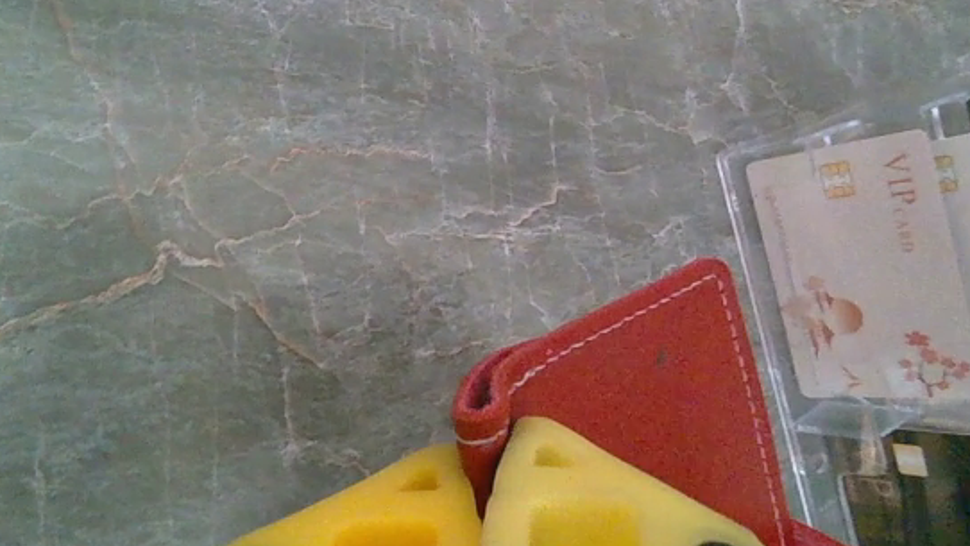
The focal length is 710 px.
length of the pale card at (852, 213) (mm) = 85
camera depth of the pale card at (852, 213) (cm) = 22.4
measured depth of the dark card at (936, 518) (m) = 0.231
